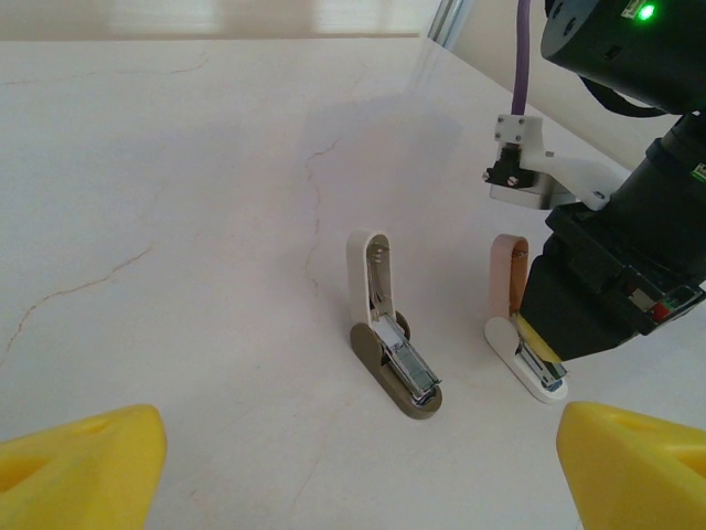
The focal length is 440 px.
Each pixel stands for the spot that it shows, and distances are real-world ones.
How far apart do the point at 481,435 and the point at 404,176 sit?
256 millimetres

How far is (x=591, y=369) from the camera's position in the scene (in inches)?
12.51

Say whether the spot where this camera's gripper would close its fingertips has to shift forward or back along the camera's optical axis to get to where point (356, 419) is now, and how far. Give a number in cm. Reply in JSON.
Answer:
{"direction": "forward", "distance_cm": 14.3}

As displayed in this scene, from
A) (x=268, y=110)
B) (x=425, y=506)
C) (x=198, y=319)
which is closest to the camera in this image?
(x=425, y=506)

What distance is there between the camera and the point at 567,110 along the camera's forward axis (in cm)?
70.8

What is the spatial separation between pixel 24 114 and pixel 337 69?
0.352 m

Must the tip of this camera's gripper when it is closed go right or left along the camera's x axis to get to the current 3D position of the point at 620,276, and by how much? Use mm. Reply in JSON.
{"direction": "right", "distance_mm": 117}

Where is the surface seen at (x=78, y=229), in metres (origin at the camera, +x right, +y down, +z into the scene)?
(-0.171, -0.022, 0.267)

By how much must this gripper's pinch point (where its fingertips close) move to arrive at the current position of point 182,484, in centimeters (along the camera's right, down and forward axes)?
(-7.7, 6.2, 9.7)

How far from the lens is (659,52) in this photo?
146mm

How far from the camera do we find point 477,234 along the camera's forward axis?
39.3cm

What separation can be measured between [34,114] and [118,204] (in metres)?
0.119

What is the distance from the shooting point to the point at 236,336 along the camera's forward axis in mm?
249

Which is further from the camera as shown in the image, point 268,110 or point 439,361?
point 268,110

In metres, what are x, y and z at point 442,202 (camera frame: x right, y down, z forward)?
(0.085, -0.059, 0.412)

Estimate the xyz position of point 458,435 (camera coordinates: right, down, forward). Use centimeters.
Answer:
(6.0, 9.8, 24.8)

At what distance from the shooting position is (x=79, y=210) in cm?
27.7

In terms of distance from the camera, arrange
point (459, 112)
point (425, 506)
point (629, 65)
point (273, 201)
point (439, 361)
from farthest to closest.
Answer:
point (459, 112), point (273, 201), point (439, 361), point (425, 506), point (629, 65)

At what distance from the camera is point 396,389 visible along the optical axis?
0.246 metres

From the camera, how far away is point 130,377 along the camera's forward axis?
0.216 m

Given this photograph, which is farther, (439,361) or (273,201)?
(273,201)

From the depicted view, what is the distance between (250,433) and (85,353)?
0.093 m

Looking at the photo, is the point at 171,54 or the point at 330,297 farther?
the point at 171,54

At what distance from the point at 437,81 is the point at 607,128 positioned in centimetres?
28.4

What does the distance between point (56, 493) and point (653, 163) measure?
232mm

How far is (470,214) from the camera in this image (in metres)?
0.411

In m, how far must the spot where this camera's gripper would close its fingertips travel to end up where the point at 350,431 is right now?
0.147
